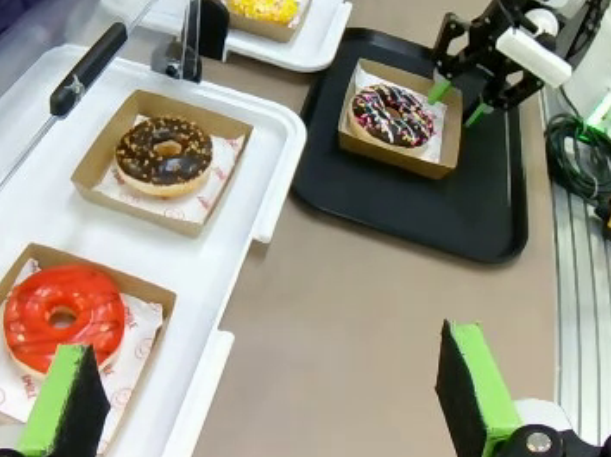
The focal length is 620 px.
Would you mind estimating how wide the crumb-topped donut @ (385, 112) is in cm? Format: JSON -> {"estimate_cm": 9.7}
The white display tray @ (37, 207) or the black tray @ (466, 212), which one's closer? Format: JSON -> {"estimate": "white display tray"}
